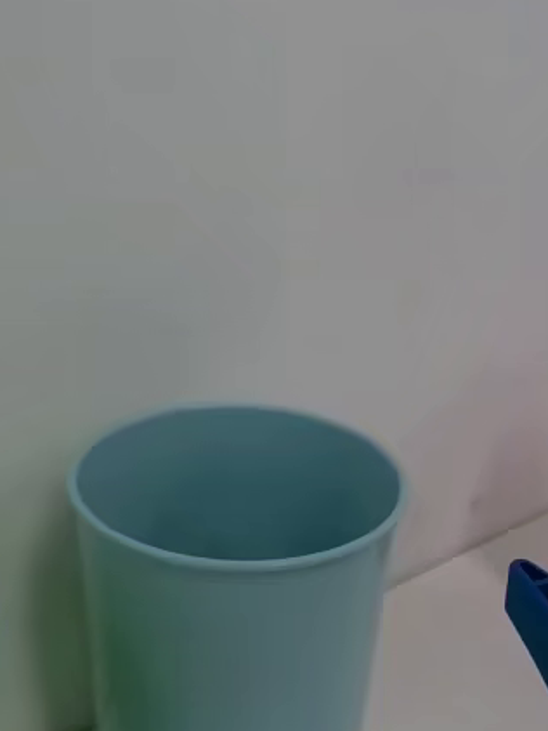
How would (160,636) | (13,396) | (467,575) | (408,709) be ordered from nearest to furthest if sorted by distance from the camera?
(160,636), (13,396), (408,709), (467,575)

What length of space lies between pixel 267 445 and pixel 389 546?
123 mm

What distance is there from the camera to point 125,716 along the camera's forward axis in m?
0.313

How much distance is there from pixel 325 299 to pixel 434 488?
0.778 feet

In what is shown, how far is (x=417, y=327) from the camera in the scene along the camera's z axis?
1.746ft

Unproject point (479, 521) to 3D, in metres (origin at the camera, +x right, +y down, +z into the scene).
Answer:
(0.203, 0.155, 0.673)

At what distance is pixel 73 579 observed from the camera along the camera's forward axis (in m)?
0.409

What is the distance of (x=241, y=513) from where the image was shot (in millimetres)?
429

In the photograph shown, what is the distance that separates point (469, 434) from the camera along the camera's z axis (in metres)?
0.618

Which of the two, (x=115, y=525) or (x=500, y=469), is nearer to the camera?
(x=115, y=525)

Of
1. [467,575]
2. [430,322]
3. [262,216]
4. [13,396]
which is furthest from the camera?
[467,575]

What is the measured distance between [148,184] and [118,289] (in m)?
0.058

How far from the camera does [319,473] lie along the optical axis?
40.4cm

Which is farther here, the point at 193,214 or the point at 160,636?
the point at 193,214

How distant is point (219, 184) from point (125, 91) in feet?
0.238

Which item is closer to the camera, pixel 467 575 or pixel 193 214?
pixel 193 214

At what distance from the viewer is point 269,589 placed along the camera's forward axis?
0.269 meters

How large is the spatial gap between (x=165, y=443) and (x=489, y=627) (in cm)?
34.4

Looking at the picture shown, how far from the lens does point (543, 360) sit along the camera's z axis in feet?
2.136

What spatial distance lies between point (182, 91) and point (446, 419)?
1.162 ft

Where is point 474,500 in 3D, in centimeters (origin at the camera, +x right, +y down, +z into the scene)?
(19.3, 13.1, 65.6)

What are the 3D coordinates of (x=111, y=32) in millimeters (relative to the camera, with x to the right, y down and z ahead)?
(-80, -163, 338)

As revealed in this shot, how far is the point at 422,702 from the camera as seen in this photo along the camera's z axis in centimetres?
48.6
